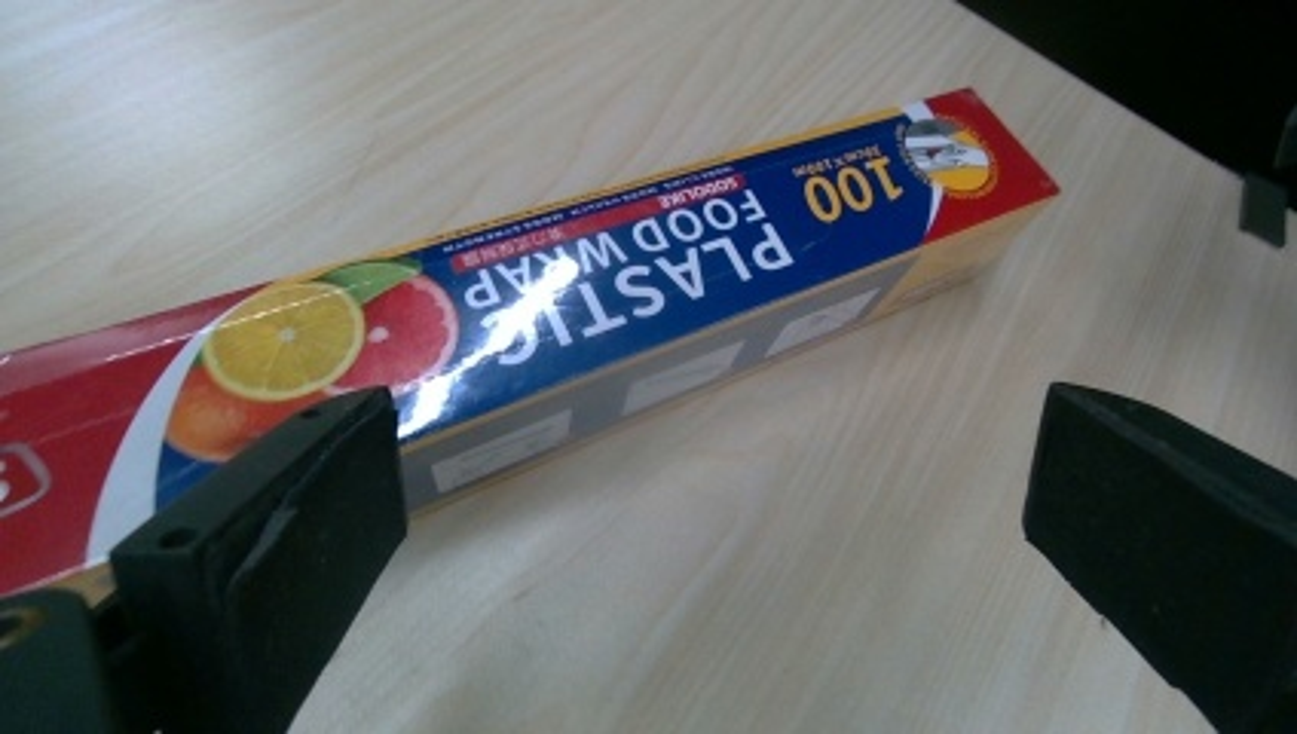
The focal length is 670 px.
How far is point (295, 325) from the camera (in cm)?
14.4
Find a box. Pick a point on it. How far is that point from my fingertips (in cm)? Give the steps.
Where the fingertips would meet: at (705, 411), depth ≈ 11.4 cm
Box: at (533, 325), depth ≈ 15.5 cm
Forward = object depth - fingertip depth = 15.5 - 11.4 = 4.1 cm
Right of the fingertips ≈ -3.6 cm
Down from the fingertips ≈ -1.7 cm
Straight-line distance = √(forward² + right² + down²) = √(4.1² + (-3.6)² + (-1.7)²) = 5.7 cm
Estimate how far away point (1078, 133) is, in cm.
31.9
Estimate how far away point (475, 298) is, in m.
0.155
